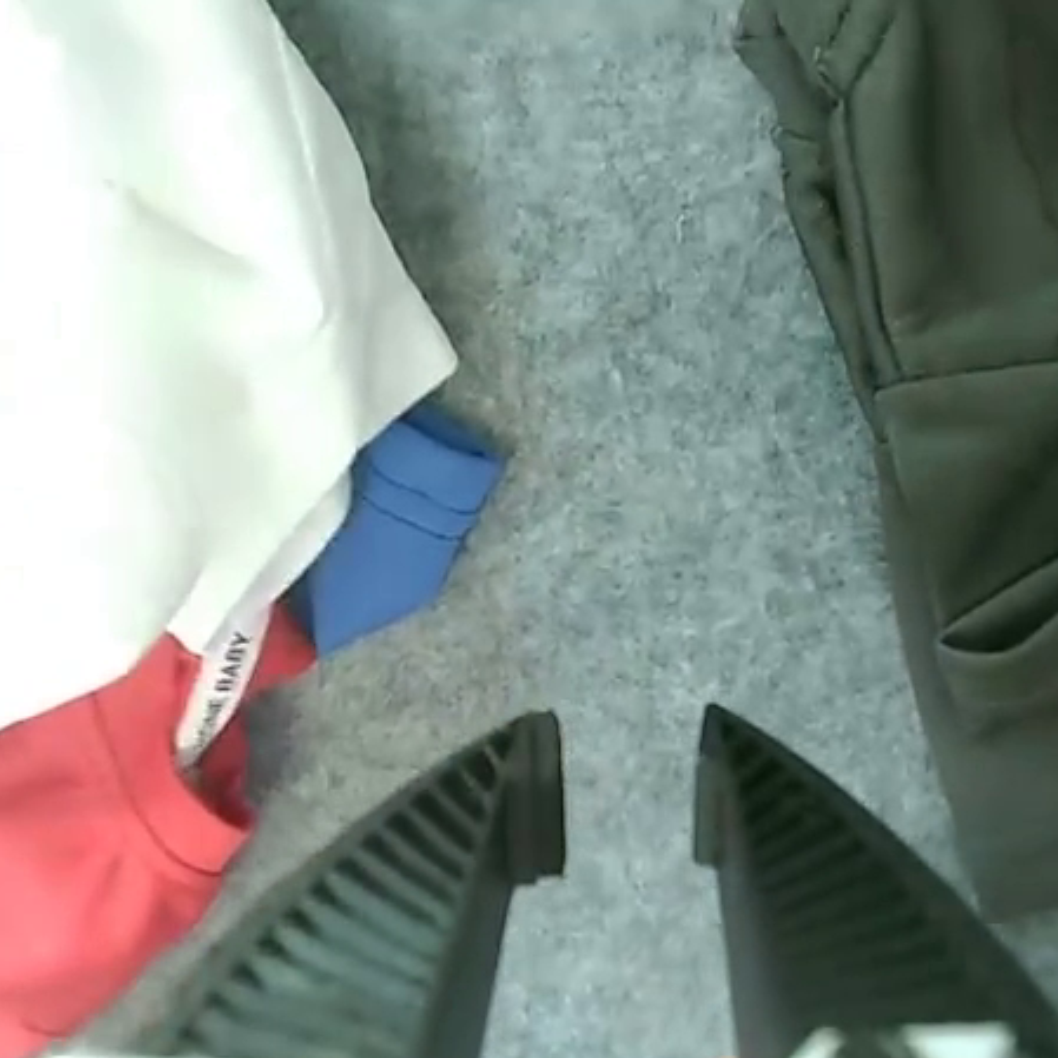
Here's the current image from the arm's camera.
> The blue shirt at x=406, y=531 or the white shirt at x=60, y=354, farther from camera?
The blue shirt.
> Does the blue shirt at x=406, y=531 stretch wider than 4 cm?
No.
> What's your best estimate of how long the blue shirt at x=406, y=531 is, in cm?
Roughly 5.5 cm.
